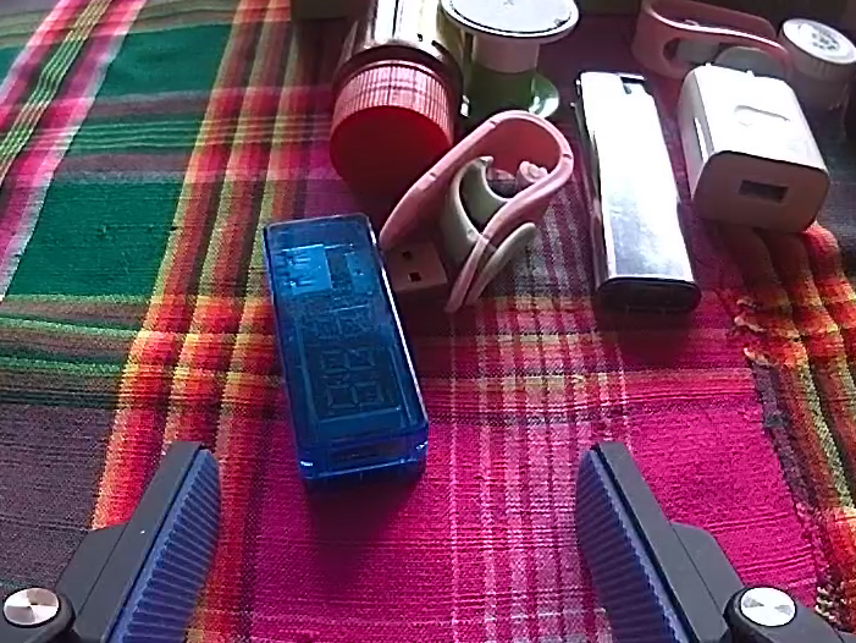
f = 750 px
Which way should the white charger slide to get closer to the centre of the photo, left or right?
left

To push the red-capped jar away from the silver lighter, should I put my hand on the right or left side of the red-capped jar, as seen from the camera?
right

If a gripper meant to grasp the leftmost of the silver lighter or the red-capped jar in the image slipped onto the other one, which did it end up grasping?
the silver lighter

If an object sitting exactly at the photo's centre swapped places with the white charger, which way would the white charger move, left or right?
left

